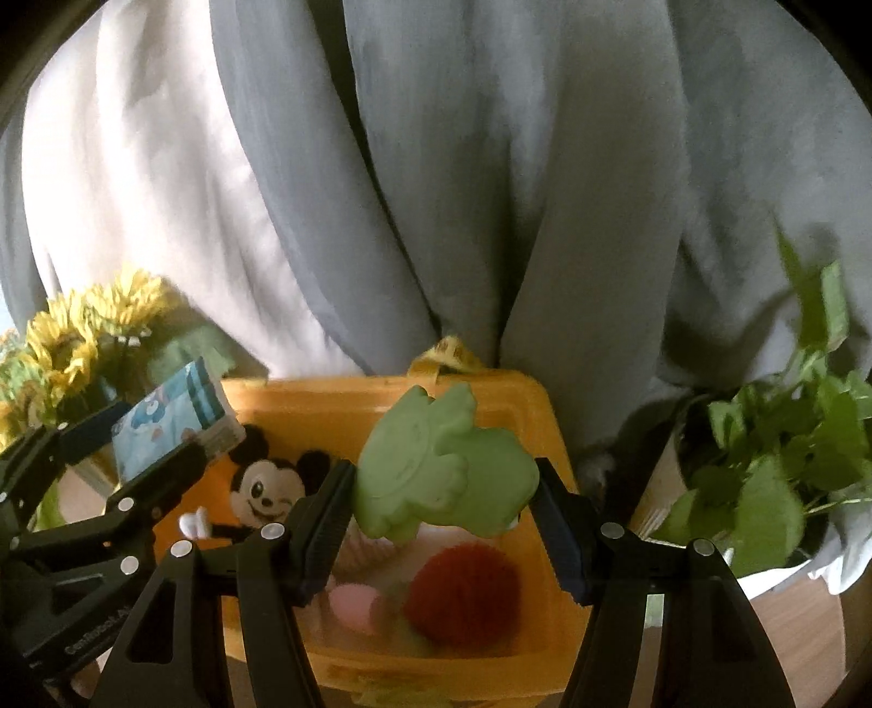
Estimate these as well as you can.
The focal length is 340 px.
Input: Is it the red fuzzy ball at pixel 464,594 or the green foam toy at pixel 444,477 that's closer to the camera?
Output: The green foam toy
Input: Tell me the distance between the mouse plush at pixel 262,490 and the green foam toy at pixel 444,477. (Unit: m)
Output: 0.178 meters
Input: For this image, determine the depth of the mouse plush at pixel 262,490. (Unit: m)
Output: 0.201 meters
Input: Check the length of the green foam toy at pixel 444,477. (Unit: m)
Output: 0.057 meters
